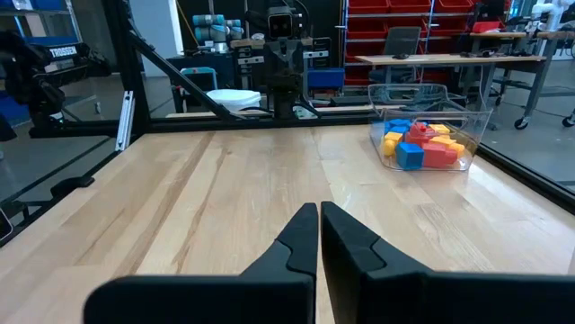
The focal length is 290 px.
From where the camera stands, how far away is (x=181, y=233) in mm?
364

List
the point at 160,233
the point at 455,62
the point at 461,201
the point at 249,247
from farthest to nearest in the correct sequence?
the point at 455,62
the point at 461,201
the point at 160,233
the point at 249,247

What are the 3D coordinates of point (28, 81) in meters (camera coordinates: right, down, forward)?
(-0.510, -0.160, 0.563)

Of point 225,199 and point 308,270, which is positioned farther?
point 225,199

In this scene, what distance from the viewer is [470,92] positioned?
136.03 inches

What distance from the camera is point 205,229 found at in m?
0.37

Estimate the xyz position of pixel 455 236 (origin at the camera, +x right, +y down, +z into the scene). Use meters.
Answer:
(0.200, 0.087, 0.348)

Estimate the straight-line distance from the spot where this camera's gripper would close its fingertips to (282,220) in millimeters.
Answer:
283

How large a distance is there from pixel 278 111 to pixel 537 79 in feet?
11.24

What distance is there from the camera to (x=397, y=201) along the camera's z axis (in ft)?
1.38

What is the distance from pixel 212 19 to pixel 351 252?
2859 mm

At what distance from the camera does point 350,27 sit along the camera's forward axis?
3.68 metres

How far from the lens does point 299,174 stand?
0.50m

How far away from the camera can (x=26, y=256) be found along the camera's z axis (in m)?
0.33

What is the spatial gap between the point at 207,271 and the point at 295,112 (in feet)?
1.69

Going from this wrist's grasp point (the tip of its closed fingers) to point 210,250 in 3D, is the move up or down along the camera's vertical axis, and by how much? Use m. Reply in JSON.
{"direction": "down", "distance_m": 0.081}

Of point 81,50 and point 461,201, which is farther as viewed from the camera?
point 81,50

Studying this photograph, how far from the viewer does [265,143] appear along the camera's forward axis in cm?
64.6

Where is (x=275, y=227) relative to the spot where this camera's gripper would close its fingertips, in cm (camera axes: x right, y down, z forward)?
(-2.8, 6.2, 26.3)

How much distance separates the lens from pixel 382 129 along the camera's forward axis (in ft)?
1.90

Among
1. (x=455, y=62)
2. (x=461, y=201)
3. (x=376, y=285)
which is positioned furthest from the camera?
(x=455, y=62)

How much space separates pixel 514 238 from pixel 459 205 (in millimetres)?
76

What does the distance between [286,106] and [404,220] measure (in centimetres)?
44.1

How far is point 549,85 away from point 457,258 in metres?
4.17

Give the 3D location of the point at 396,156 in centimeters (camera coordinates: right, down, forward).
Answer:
(19.8, -1.4, 53.7)

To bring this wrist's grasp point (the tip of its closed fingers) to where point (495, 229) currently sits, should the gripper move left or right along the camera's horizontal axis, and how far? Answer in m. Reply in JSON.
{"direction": "right", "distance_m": 0.245}

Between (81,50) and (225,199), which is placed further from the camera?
(81,50)
